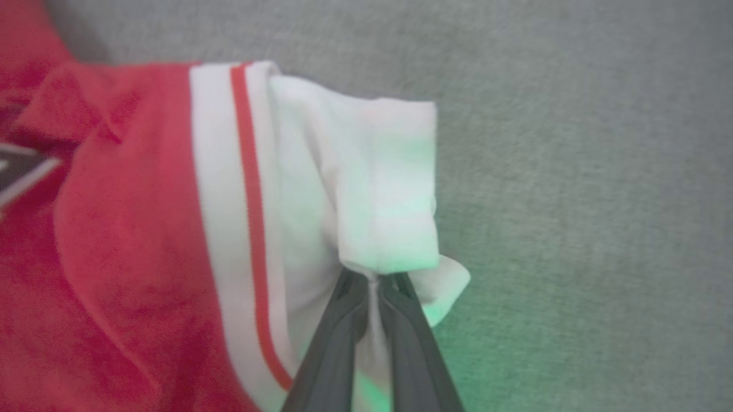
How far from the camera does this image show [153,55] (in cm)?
10.5

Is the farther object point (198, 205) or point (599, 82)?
point (599, 82)

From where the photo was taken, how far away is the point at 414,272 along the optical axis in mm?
93

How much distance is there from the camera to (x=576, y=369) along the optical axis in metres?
0.100

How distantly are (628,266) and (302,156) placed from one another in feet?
0.420

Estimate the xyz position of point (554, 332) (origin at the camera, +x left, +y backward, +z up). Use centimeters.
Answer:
(-6.9, -10.0, -4.7)

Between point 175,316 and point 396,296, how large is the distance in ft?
0.241

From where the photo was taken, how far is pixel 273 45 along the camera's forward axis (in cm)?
10.6

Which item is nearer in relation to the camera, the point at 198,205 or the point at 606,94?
the point at 198,205

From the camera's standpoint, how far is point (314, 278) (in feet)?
0.310

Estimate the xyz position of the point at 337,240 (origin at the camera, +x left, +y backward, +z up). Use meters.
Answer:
(0.010, -0.096, -0.012)

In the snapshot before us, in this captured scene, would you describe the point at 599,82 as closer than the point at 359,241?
No

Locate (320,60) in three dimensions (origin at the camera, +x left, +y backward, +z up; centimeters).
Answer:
(1.7, -10.6, 5.4)

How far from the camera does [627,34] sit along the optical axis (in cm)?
11.6

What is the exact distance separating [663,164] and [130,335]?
207 mm

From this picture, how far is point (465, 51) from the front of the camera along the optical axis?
10.9cm

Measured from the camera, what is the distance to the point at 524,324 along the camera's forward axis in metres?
0.100

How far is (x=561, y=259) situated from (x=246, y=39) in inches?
5.67

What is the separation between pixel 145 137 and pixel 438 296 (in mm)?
110

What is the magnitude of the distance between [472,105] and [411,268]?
6.6 centimetres

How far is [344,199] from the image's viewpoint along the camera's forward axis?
92 millimetres
